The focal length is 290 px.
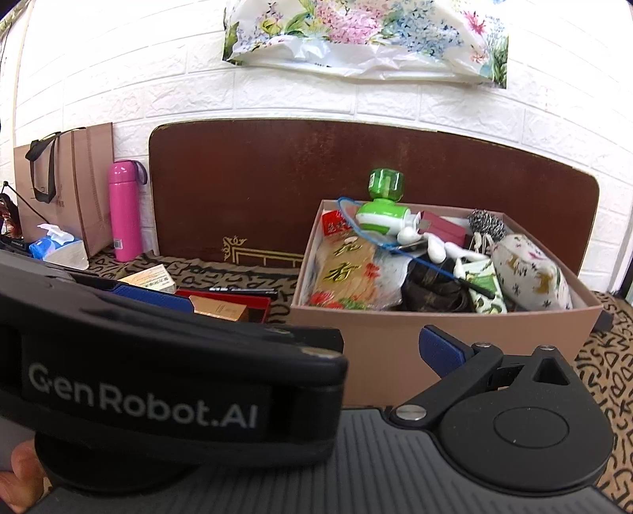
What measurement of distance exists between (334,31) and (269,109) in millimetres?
168

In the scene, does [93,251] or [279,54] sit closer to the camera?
[279,54]

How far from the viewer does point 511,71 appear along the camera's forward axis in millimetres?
362

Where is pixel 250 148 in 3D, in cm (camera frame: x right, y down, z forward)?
(-11.9, -17.4, 44.6)

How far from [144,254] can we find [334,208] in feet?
1.224

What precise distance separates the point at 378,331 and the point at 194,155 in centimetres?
43.5

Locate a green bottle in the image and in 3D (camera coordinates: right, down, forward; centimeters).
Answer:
(386, 184), at (7.7, -8.8, 35.5)

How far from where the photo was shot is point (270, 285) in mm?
439

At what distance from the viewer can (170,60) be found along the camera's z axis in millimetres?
404

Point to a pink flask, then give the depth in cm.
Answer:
(125, 210), 47.2 cm

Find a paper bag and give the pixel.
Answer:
(67, 178)

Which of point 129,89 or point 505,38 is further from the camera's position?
point 129,89

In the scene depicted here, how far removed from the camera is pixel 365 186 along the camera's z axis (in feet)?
1.469

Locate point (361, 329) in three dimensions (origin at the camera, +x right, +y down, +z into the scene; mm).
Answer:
(26, 53, 207)

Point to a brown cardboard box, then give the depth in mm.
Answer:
[382,356], 219 mm

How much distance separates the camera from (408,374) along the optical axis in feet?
0.748

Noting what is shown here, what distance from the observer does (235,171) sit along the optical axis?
46.4 cm

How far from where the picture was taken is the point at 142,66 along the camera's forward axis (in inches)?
16.02

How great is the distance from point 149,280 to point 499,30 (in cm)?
66.7

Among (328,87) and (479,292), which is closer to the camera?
(479,292)

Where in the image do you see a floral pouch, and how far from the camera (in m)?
(530, 273), 0.227 m

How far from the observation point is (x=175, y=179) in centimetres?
48.3
